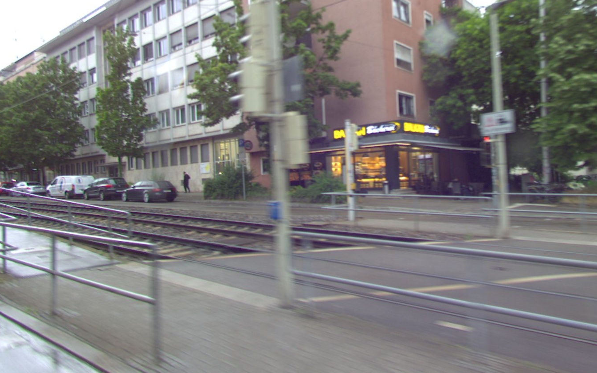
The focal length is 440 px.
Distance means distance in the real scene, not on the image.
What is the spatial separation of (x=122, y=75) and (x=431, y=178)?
2629cm

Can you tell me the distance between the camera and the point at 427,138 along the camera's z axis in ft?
78.7

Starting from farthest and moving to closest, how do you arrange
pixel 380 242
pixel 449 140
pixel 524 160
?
pixel 449 140
pixel 524 160
pixel 380 242

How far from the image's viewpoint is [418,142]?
921 inches

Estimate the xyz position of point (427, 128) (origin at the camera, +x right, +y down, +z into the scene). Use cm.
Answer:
(726, -315, 2426)

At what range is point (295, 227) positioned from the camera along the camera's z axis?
13.0 m

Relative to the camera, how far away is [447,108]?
26453 mm

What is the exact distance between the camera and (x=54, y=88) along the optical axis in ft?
153

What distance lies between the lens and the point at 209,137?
3475cm

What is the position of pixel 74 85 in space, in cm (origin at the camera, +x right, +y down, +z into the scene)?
(-2229, -985, 4595)

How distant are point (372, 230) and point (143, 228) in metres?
7.56

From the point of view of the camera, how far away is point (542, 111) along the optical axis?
21862mm

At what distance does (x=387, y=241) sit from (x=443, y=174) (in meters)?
19.9

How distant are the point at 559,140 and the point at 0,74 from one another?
83.0 m

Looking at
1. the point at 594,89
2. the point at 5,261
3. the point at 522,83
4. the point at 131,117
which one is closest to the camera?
the point at 5,261

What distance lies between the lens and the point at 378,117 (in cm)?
2417

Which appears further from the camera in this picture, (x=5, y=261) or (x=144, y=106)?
(x=144, y=106)

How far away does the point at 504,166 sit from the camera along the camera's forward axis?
28.9 m

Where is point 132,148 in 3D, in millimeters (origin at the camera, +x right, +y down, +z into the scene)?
(-13216, -2991, 36633)

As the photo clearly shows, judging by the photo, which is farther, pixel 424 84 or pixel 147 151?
pixel 147 151

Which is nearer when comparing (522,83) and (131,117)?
(522,83)

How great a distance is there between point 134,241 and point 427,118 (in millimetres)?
20281

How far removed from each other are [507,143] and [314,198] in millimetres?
15165
